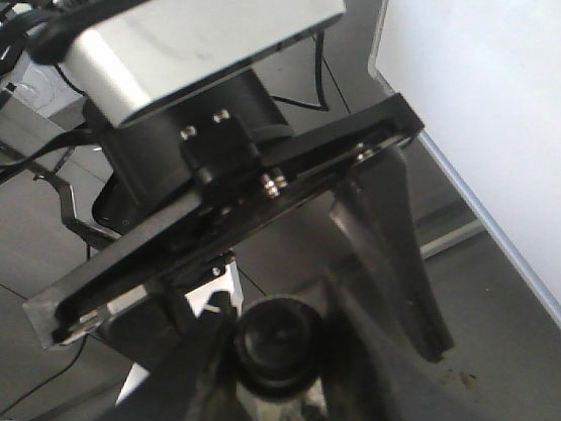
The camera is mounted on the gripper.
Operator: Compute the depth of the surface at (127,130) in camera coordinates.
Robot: 183 mm
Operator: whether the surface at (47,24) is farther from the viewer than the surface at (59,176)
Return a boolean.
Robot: false
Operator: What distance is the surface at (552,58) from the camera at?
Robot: 437 mm
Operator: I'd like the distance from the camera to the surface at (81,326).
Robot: 181 mm
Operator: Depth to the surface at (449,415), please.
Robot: 65 mm
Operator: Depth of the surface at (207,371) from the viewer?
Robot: 77 mm
